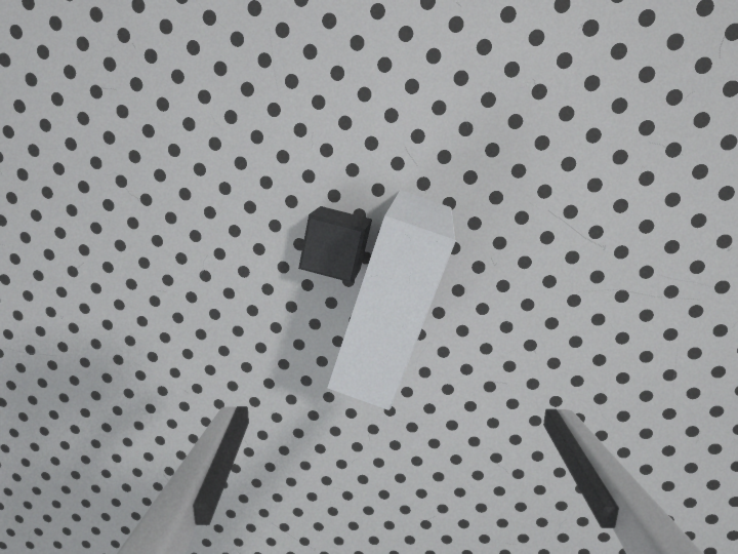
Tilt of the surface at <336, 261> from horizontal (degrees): 0
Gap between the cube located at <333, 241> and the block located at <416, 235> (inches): 0.2
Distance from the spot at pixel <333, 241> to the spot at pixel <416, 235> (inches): 2.0
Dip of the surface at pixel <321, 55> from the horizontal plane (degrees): 0
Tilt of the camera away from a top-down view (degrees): 19
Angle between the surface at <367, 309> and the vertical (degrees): 90
